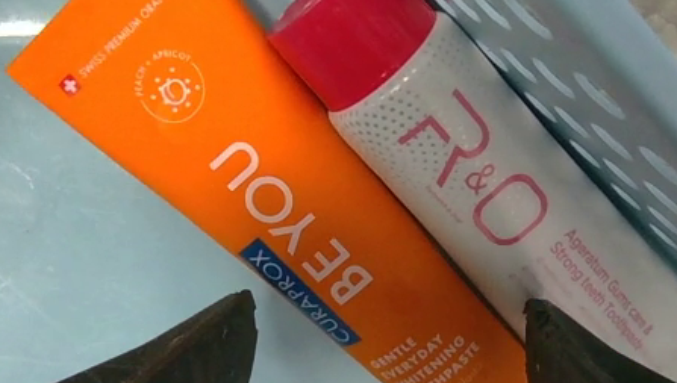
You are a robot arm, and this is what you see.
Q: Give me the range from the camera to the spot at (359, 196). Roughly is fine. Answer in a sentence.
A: The depth is 14 centimeters.
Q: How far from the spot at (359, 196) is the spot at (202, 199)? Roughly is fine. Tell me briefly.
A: Close to 3 centimeters.
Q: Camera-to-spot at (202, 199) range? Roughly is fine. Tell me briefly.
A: Close to 14 centimeters.
